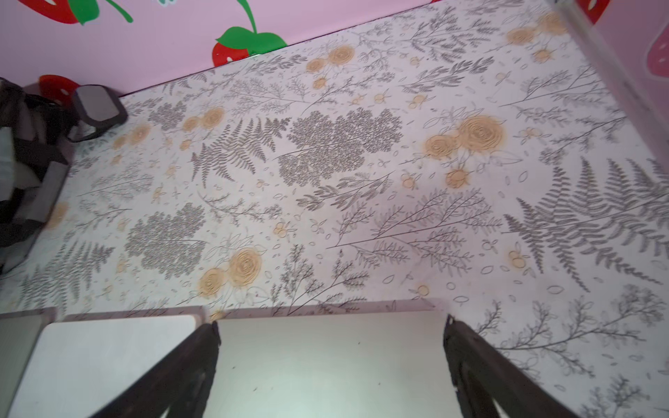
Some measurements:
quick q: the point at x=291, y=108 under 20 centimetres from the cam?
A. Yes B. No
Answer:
B.
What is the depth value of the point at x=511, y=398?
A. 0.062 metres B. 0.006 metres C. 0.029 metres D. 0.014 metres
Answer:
A.
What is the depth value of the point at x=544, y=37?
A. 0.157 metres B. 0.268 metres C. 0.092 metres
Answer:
B.
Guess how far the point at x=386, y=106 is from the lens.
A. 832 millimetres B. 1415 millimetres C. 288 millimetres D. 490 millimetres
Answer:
C.
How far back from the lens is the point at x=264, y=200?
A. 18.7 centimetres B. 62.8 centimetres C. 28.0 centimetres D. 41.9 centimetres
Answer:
C.
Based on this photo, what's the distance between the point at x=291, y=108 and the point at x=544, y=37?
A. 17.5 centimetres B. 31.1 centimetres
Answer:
B.
